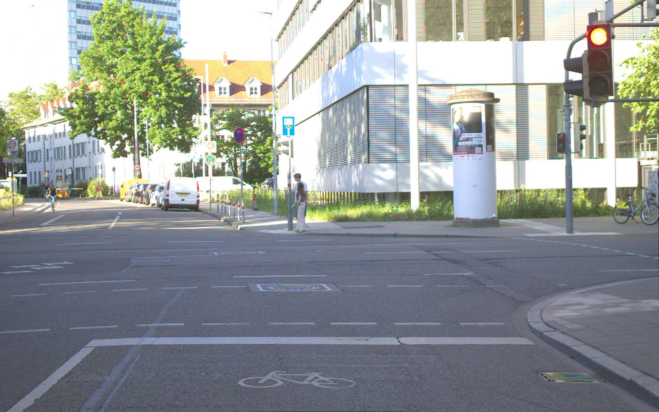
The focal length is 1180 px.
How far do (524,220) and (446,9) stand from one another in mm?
16326

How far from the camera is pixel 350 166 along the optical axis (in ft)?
180

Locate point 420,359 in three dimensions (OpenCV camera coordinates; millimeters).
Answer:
(832, 1398, 10477)

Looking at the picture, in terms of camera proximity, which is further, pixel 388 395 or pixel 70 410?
pixel 388 395

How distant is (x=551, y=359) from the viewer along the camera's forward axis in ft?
35.1

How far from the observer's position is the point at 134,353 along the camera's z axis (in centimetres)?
1073

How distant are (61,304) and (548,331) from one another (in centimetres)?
664

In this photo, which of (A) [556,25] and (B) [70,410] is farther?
(A) [556,25]

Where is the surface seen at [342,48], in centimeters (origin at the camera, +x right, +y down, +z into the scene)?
(78, -766, 5920)

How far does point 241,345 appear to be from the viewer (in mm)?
11206

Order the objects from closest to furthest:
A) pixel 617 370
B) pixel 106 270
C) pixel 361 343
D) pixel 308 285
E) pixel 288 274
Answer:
pixel 617 370 < pixel 361 343 < pixel 308 285 < pixel 288 274 < pixel 106 270

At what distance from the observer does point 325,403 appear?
837 cm

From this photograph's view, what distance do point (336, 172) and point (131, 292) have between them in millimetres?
44532

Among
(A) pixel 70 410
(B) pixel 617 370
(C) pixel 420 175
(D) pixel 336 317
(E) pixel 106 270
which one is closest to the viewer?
(A) pixel 70 410

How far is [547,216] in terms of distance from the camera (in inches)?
1571

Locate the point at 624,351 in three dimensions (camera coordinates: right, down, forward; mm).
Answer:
(2640, 1319, 10452)

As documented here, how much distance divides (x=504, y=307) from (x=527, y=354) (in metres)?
3.68

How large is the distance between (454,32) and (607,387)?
1718 inches

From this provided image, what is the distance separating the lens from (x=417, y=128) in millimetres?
47170

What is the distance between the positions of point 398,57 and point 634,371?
38.1 metres

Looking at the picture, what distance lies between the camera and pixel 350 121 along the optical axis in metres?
55.6

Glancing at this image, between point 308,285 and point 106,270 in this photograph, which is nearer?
point 308,285

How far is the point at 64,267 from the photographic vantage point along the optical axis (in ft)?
71.5
